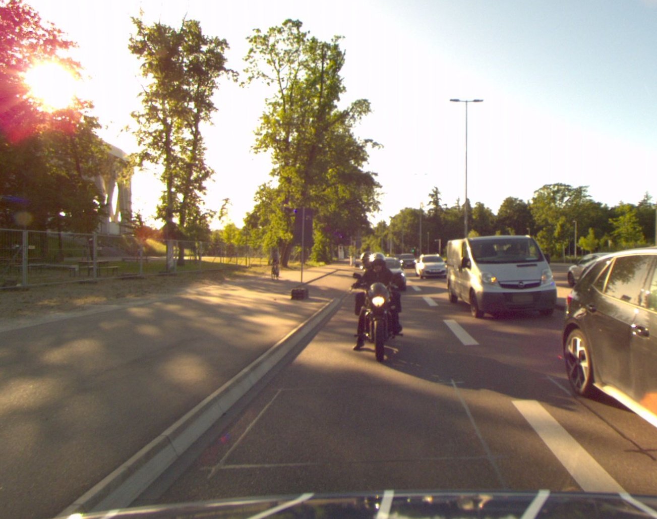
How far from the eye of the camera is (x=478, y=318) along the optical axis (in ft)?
33.5

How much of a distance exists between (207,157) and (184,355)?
3213 centimetres

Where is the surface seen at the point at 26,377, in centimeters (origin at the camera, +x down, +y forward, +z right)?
(146, 627, -366)

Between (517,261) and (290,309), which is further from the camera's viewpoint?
(290,309)

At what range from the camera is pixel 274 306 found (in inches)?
540

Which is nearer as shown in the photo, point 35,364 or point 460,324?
point 35,364

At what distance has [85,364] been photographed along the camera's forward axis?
22.7 feet

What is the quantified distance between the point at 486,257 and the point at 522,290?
2319 millimetres

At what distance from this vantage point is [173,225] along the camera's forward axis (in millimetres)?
34775

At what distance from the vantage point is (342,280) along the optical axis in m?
29.1

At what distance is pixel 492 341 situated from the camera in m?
8.07

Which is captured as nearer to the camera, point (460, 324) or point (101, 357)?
point (101, 357)

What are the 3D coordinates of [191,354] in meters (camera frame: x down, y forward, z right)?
(1.47, 7.44, -2.03)

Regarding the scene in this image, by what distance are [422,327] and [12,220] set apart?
3249 centimetres

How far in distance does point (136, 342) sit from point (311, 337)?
3.23 meters

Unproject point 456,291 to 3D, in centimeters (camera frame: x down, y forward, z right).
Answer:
(89, 1243, 366)

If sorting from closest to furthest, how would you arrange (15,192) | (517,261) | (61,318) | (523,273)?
(523,273) → (517,261) → (61,318) → (15,192)

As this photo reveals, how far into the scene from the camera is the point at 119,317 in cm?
1156

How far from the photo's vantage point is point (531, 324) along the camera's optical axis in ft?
32.0

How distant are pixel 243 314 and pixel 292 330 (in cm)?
273

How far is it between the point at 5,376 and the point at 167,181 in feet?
117

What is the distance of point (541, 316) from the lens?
10.2 m

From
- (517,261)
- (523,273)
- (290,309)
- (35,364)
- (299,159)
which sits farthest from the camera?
(299,159)
